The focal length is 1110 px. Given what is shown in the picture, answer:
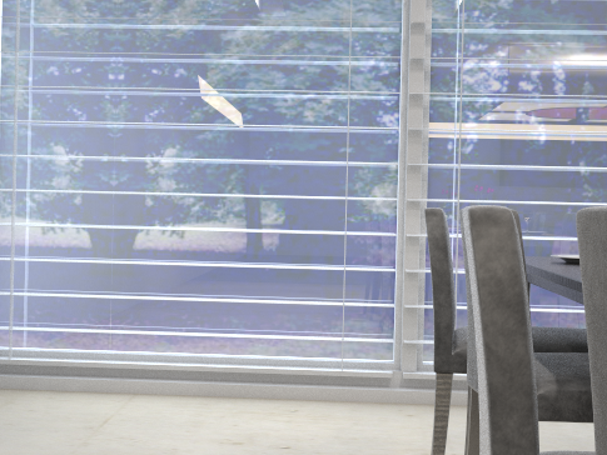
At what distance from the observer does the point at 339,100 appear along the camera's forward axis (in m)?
4.48

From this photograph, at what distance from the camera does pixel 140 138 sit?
451cm

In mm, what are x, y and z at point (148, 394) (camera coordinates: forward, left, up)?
(4357, 613, -659)

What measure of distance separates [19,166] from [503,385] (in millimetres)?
3760

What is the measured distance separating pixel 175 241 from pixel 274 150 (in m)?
0.55

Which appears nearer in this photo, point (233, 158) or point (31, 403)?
point (31, 403)

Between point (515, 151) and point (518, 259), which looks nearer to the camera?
point (518, 259)

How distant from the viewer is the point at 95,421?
12.4ft

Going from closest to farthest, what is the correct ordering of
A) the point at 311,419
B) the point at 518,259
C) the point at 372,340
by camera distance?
1. the point at 518,259
2. the point at 311,419
3. the point at 372,340

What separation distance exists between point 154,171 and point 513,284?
3560mm

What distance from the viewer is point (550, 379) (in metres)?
2.03

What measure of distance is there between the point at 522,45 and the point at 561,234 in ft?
2.53

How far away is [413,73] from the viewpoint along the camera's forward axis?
4.39 meters

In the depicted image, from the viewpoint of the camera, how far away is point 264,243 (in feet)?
14.8

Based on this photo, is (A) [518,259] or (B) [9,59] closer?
(A) [518,259]

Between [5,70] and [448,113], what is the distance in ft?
5.99

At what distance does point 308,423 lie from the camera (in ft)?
12.7

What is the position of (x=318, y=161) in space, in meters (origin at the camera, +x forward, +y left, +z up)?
(4.39, -0.06, 0.26)

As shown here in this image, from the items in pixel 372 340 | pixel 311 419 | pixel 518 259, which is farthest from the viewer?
pixel 372 340

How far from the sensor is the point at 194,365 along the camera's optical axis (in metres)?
4.41

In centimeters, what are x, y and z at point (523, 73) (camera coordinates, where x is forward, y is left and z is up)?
(445, -88, 62)

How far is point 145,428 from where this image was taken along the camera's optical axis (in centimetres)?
370

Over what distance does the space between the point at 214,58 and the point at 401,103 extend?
2.56ft
